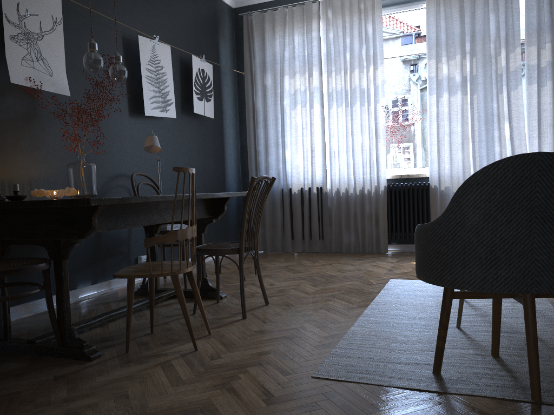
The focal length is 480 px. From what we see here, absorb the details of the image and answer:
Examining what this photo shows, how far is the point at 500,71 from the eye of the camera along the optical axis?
456 cm

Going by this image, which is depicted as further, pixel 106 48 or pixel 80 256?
pixel 106 48

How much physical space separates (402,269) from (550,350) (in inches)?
82.1

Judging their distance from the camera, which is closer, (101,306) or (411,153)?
(101,306)

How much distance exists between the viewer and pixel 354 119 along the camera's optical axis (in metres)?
5.13

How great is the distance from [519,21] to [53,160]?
428 cm

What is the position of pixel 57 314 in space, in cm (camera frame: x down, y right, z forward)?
(46, -101, 220)

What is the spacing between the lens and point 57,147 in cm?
329

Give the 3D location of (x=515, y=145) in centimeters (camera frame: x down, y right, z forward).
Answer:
(-67, 226, 455)

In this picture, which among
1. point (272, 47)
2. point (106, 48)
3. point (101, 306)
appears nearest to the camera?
point (101, 306)

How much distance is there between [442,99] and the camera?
188 inches

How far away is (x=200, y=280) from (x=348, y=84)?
10.3 feet

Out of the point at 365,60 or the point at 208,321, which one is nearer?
the point at 208,321

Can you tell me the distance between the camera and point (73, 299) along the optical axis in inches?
133

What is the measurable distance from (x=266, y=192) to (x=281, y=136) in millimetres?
2680

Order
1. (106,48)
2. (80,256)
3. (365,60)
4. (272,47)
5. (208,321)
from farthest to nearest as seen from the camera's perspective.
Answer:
(272,47) → (365,60) → (106,48) → (80,256) → (208,321)

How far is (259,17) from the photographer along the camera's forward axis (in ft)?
18.0

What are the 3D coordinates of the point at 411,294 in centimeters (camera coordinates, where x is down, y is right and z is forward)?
(52, 88, 314)

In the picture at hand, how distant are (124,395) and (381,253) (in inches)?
148

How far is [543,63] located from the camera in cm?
444

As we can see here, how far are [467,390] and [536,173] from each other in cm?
77

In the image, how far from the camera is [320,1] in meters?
5.22

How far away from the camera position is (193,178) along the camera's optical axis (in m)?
2.29
